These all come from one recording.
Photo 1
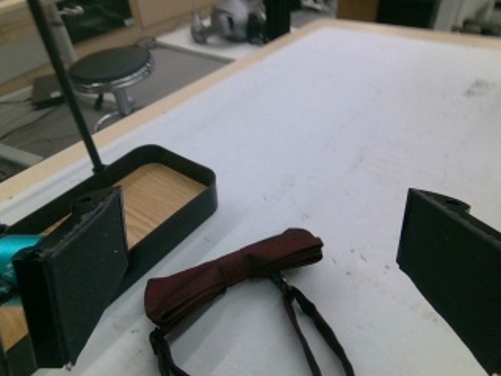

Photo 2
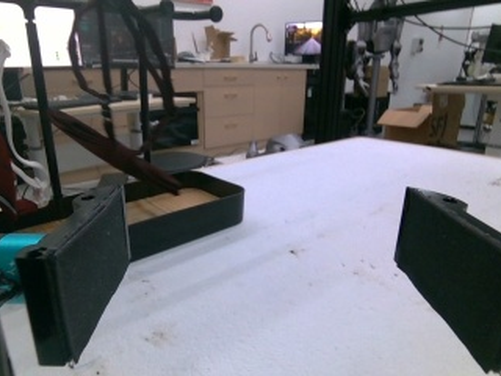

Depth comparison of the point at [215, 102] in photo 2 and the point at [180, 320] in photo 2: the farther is the point at [215, 102] in photo 2.
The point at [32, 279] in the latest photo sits 5.8 cm from the camera.
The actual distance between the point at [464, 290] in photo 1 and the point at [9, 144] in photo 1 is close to 201.2 cm.
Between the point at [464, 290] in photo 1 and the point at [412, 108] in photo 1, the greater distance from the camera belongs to the point at [412, 108] in photo 1.
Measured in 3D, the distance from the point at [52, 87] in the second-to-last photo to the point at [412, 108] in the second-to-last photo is 219.4 cm.
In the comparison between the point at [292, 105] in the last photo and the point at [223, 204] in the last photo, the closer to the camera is the point at [223, 204] in the last photo.
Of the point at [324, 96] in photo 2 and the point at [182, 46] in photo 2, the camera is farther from the point at [182, 46] in photo 2.
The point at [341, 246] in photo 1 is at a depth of 25.7 cm.
